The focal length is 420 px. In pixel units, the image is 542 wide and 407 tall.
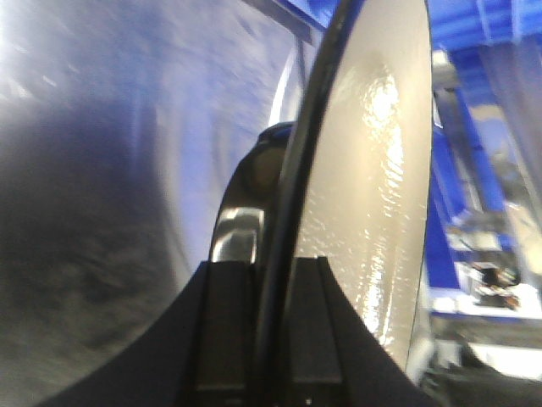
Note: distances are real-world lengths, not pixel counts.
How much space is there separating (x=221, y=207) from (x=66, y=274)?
0.394ft

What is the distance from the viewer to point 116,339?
8.91 inches

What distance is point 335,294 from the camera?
0.09 meters

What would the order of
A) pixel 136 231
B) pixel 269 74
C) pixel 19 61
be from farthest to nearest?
pixel 269 74 → pixel 136 231 → pixel 19 61

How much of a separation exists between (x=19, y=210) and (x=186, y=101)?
0.12 meters

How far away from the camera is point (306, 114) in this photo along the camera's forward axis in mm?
97

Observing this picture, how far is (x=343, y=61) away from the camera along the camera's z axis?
4.17 inches

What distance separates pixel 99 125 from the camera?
234mm

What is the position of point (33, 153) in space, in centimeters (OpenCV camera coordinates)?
(-11.3, -1.7, 20.9)

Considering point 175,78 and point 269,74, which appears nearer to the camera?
point 175,78

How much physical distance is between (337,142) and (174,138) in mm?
141

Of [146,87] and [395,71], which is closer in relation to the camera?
[395,71]

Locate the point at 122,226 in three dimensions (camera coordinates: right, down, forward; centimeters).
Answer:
(-8.0, 2.3, 24.1)

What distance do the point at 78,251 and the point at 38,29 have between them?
0.12 m

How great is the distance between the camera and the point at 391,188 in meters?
0.21

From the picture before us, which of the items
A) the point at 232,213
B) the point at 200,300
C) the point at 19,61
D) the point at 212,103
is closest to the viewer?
the point at 200,300

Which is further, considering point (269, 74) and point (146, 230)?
point (269, 74)

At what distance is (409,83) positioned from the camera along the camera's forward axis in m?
0.19

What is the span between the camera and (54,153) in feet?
0.71

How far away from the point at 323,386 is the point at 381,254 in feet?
0.51

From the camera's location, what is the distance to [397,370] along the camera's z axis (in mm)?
72

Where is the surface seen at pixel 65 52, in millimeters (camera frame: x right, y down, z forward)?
(-105, -71, 225)

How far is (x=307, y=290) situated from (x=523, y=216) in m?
0.65
